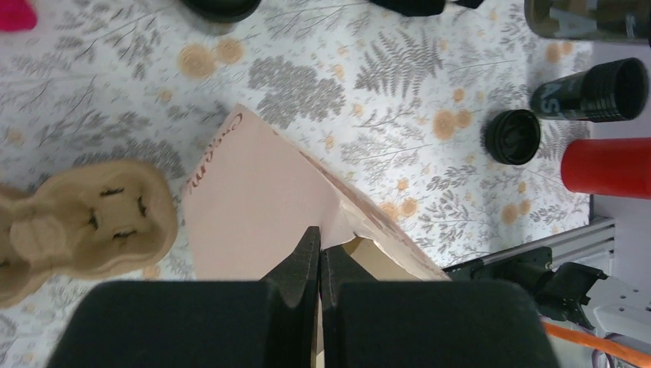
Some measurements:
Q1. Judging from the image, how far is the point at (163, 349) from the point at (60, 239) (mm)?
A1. 342 millimetres

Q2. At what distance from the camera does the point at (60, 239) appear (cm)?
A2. 28.9 centimetres

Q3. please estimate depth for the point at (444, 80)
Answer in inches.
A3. 20.2 inches

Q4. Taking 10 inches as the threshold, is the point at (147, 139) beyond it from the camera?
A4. yep

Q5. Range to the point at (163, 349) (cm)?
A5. 3.0 centimetres

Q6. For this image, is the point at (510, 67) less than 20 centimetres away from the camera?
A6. nope

